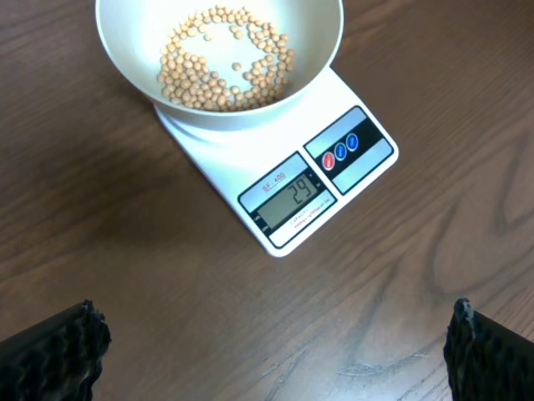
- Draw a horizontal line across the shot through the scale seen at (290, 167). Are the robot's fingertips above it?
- No
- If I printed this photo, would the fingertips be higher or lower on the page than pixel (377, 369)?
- Higher
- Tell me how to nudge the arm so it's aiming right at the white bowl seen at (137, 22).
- Left by 10.7 cm, then up by 7.4 cm
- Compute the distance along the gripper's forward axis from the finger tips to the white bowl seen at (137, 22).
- ~23.2 cm
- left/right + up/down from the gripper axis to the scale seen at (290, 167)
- Right by 1.0 cm, then down by 3.7 cm
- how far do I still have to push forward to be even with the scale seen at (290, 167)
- ~21.5 cm
